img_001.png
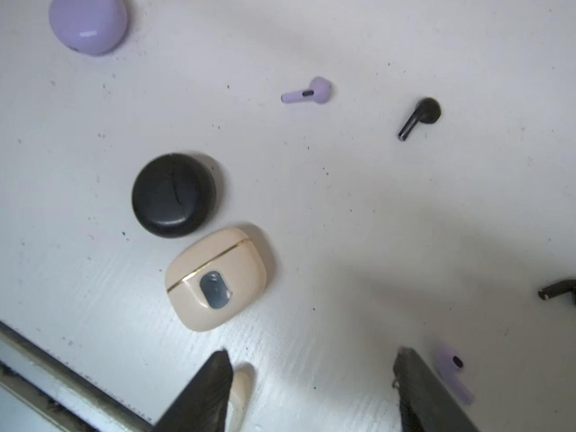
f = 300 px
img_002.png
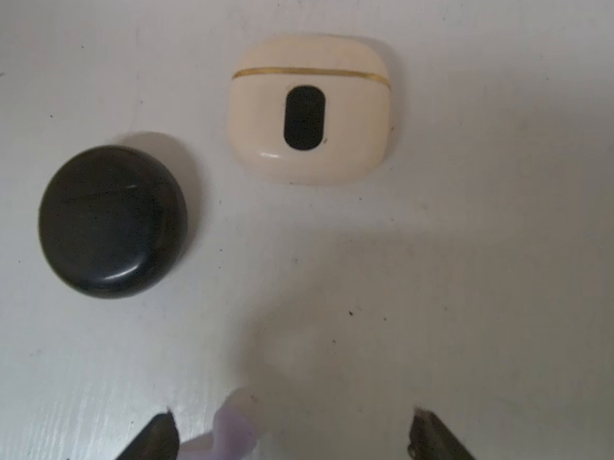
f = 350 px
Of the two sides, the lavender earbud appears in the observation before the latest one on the right.
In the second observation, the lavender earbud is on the left.
